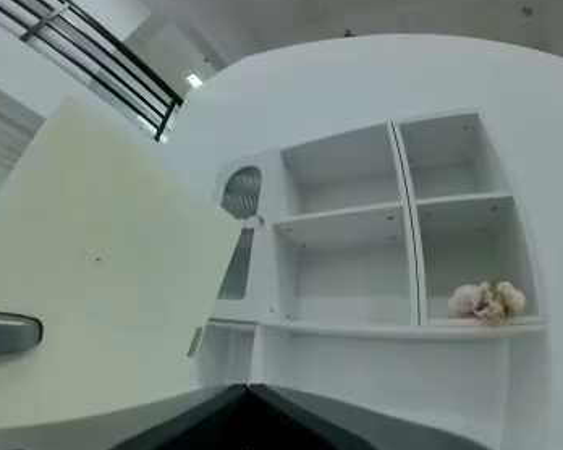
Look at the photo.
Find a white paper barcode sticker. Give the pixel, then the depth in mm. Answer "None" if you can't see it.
None
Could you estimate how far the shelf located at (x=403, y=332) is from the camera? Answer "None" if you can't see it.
Its depth is about 481 mm.
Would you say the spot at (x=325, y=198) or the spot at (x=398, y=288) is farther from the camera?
It would be the spot at (x=325, y=198).
